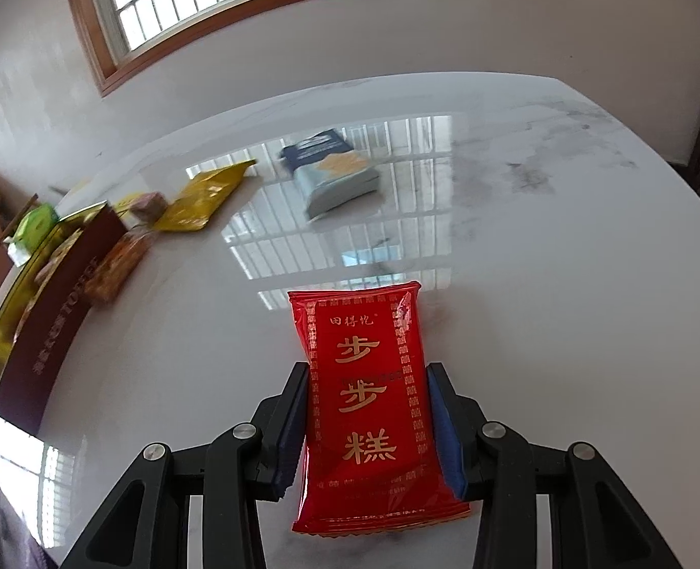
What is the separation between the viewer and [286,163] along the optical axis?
0.284 metres

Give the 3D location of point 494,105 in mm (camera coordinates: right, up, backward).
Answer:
(172, 220, -310)

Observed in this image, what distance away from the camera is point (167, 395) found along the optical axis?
0.145m

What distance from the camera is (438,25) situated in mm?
759

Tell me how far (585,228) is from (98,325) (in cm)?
37.0

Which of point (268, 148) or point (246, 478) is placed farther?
point (268, 148)

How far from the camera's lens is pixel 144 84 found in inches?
34.22

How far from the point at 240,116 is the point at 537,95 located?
1.559 ft

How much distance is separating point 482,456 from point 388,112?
14.18 inches

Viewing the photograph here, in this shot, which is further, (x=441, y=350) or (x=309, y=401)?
(x=441, y=350)

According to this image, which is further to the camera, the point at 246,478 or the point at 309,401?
the point at 309,401

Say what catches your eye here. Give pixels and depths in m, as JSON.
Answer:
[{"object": "marble table", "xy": [549, 260], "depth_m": 0.152}]

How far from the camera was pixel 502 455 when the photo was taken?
0.062 m

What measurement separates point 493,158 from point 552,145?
0.249ft

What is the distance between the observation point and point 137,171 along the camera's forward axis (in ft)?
1.458

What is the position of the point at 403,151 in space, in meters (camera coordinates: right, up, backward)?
(0.046, 0.117, -0.257)

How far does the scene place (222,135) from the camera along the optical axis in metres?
0.412

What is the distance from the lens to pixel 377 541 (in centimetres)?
8.7
